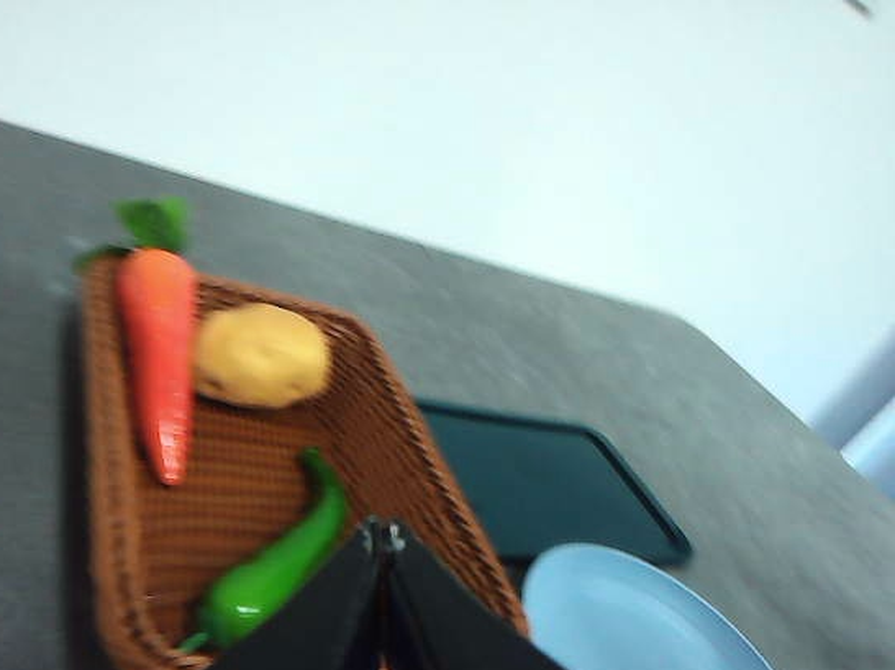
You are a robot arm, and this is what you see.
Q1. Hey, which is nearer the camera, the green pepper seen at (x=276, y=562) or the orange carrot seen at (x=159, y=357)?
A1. The green pepper.

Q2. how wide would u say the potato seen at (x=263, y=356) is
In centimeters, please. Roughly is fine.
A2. 8 centimeters.

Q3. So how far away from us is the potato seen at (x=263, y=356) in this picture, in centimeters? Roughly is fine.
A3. 44 centimeters.

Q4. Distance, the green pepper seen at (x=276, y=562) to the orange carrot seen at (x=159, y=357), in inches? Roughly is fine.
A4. 5 inches.

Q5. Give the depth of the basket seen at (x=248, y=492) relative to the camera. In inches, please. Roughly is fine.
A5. 16 inches.

